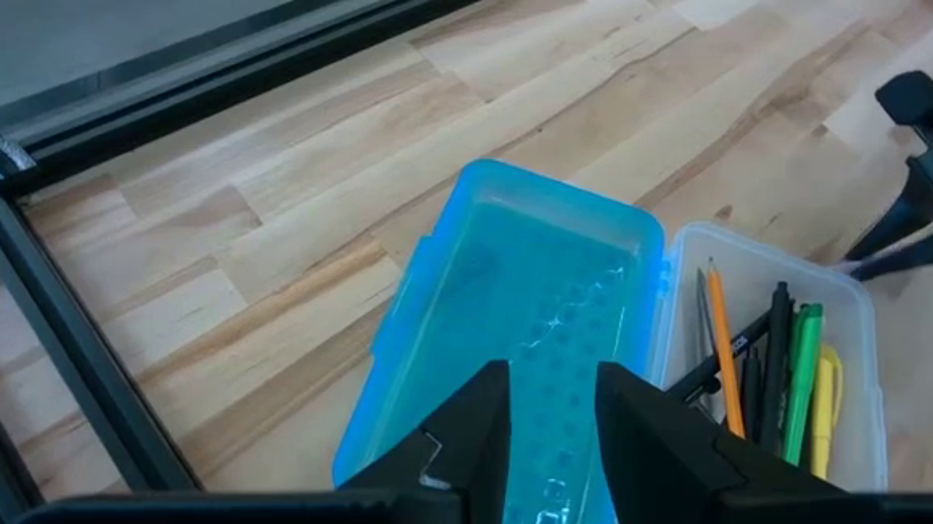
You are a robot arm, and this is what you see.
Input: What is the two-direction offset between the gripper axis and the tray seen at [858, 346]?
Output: right 20.9 centimeters; down 8.5 centimeters
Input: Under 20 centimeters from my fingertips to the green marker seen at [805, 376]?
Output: nope
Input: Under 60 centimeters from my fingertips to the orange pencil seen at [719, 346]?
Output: yep
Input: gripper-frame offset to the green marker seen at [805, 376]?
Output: right 16.6 centimeters; down 9.5 centimeters; forward 17.5 centimeters
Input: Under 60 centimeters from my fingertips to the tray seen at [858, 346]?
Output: yep
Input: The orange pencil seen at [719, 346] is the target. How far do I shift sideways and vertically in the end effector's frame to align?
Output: right 11.6 centimeters; down 7.9 centimeters
